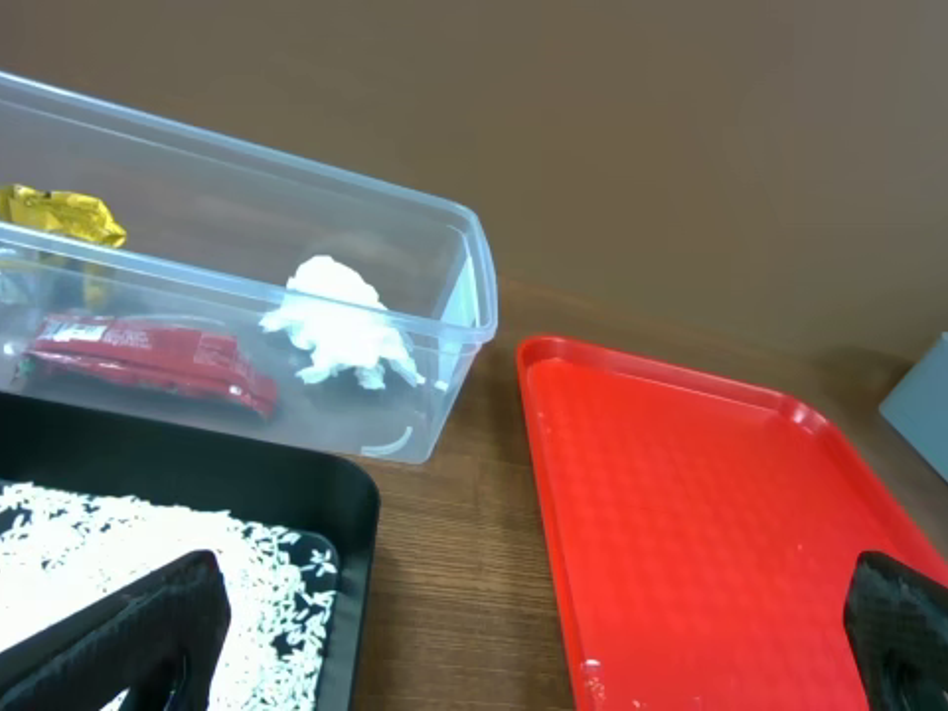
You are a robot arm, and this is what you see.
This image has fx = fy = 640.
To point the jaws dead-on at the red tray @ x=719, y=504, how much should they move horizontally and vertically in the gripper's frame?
right 0.119 m / down 0.207 m
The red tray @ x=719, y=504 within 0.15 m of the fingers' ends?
no
